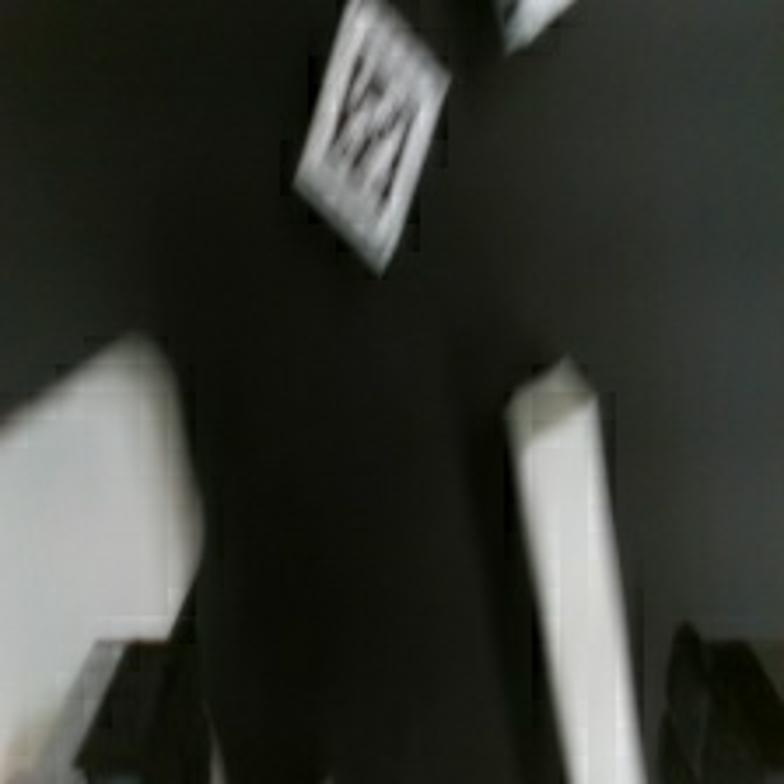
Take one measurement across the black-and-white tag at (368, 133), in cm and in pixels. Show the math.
Actual size ≈ 3.1 cm
Edge pixels: (316, 118), (424, 150)
Size in the image = √((424 - 316)² + (150 - 118)²) = 113 px
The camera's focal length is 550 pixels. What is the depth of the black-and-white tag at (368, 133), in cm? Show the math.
Depth = focal length × actual size / size in the image = 550 × 3.1 / 113 = 15.1 cm
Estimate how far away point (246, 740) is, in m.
0.221
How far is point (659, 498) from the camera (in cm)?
20.9
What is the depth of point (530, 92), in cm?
18.8
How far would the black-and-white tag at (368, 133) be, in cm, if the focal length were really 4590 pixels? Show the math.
Depth = focal length × actual size / size in the image = 4590 × 3.1 / 113 = 125.9 cm
